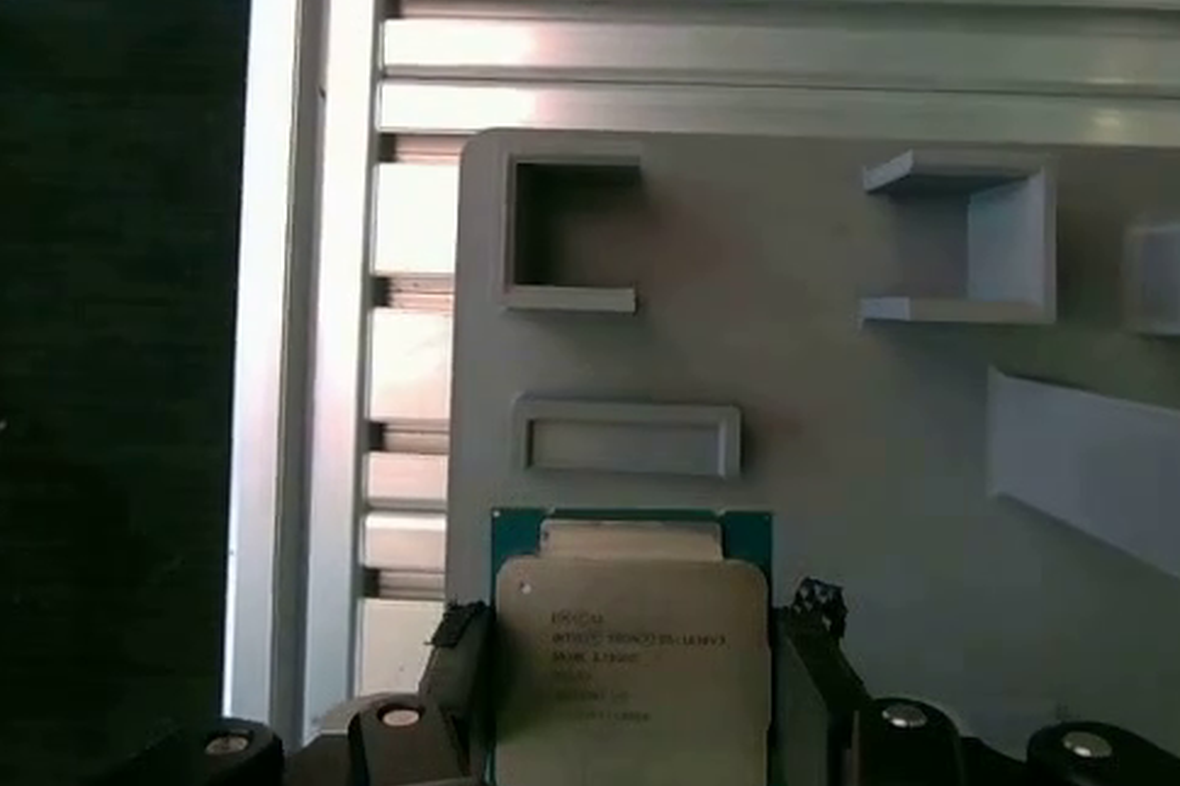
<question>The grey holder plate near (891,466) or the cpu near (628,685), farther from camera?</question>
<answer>The grey holder plate.</answer>
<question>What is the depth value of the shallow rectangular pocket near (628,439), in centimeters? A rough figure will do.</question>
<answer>Around 24 cm.</answer>
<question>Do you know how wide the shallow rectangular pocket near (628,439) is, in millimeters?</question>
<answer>Around 18 mm.</answer>
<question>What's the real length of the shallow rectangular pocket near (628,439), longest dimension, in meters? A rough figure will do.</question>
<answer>Around 0.06 m.</answer>
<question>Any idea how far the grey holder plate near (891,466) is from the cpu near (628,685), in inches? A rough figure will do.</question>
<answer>Around 5 in.</answer>
